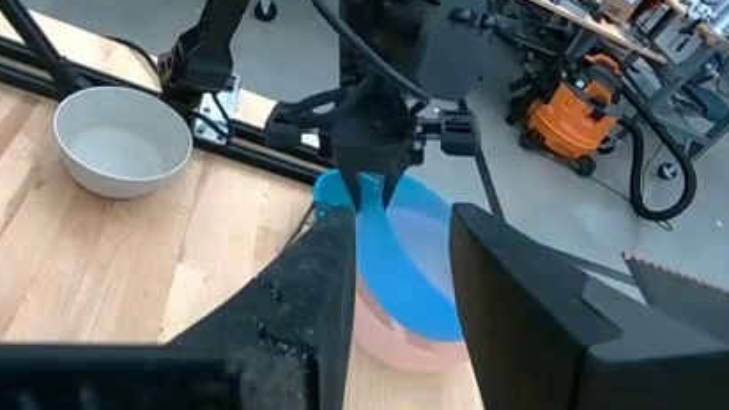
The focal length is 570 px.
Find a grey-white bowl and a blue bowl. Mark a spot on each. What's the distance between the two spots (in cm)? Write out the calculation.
Grey-white bowl: pixel (122, 136), depth: about 78.9 cm
Blue bowl: pixel (402, 232), depth: about 61.3 cm
Difference in the image plane: about 38.1 cm
Depth difference = 78.9 - 61.3 = 17.6 cm
Distance = sqrt(difference in the image plane^2 + depth difference^2) = sqrt(38.1^2 + 17.6^2) = 42.0 cm
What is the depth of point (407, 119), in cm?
44.0
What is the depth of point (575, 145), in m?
3.282
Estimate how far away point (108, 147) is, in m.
0.773
